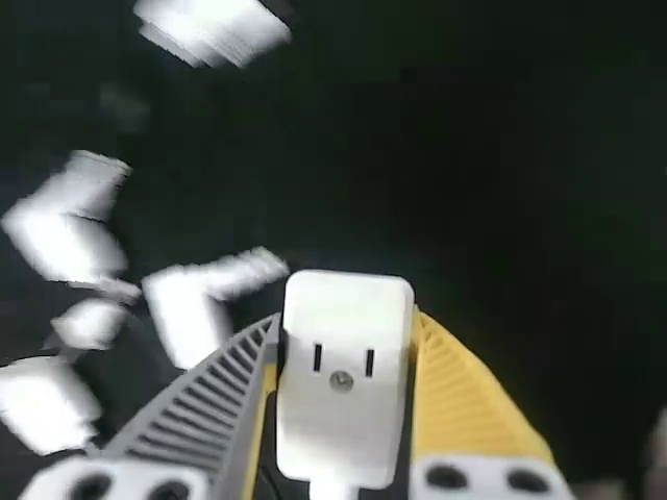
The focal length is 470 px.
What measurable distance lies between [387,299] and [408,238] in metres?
0.118

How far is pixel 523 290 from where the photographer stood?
0.219m

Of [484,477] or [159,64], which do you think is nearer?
[484,477]

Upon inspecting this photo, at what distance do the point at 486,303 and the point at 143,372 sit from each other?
187 millimetres

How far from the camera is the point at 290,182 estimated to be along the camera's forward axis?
255 mm

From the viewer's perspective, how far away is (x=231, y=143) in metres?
0.268

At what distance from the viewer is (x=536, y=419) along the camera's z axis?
21.6cm

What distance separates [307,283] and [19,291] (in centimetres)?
24.8

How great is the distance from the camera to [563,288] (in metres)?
0.215

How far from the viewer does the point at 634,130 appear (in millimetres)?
215

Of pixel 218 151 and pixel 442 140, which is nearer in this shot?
pixel 442 140

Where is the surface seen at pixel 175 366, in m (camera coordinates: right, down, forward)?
(-0.086, 0.063, 0.259)

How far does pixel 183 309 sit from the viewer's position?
0.261 metres

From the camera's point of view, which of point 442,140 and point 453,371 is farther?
point 442,140

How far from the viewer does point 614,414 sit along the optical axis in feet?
0.683

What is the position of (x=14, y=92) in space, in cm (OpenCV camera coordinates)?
(-21.3, -10.6, 31.4)

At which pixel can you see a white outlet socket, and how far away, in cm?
(344, 418), 12.3 cm

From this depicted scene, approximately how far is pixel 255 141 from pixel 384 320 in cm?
17.3
